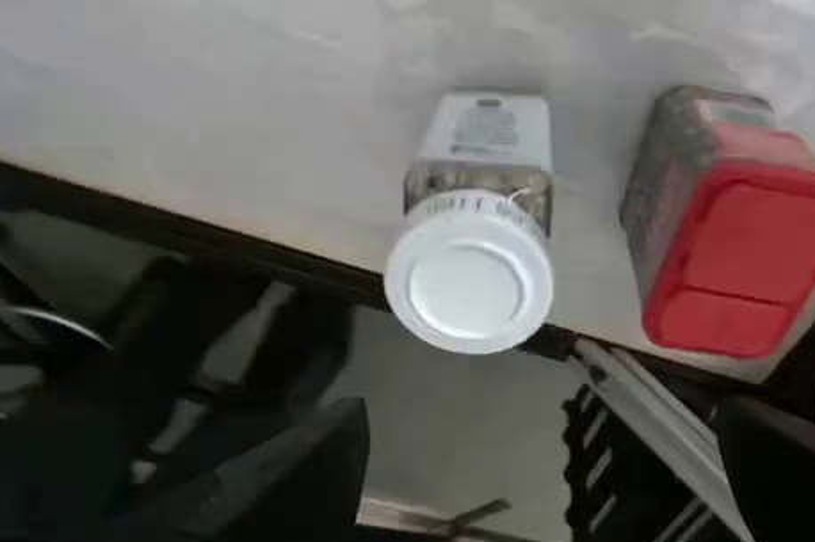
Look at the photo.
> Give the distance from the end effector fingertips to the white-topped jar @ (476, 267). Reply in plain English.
From the end effector fingertips to the white-topped jar @ (476, 267) it is 2.1 in.
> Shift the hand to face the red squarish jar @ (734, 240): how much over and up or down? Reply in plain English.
Getting the TCP in line with the red squarish jar @ (734, 240) takes 2.3 in right and 0.8 in up.
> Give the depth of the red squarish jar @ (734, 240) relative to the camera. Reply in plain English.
Relative to the camera, the red squarish jar @ (734, 240) sits at a depth of 6.6 in.
